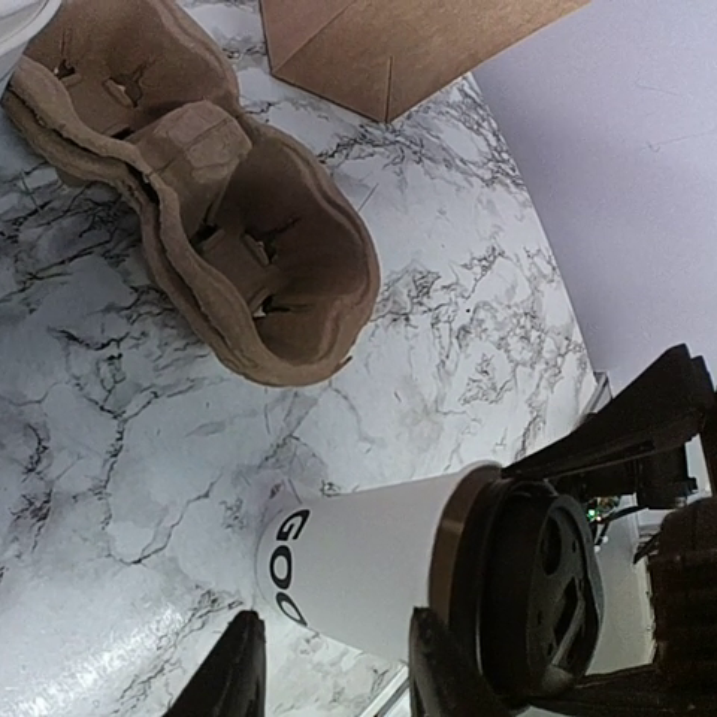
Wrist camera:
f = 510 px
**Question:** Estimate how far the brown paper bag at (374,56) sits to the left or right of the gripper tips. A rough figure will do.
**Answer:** 0.03 m right

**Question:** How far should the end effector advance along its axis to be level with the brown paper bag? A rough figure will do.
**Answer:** 0.29 m

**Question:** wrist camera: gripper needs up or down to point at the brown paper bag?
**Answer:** Up

